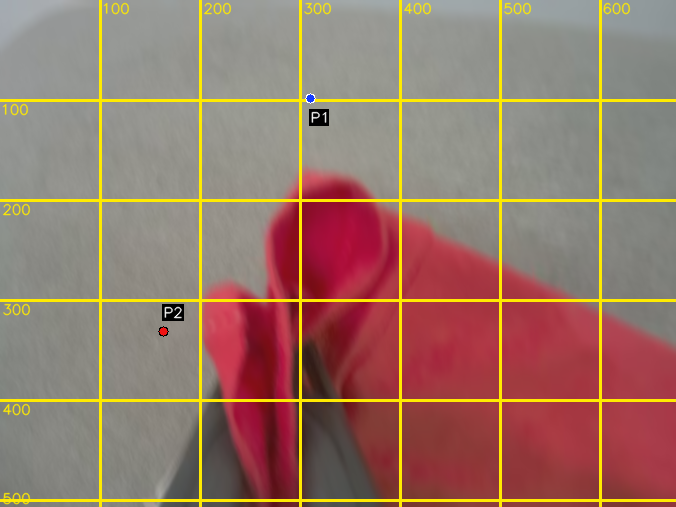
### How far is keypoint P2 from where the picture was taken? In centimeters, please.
20.5 cm.

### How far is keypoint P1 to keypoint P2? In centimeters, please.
17.4 cm.

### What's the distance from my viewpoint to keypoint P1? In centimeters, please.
26.9 cm.

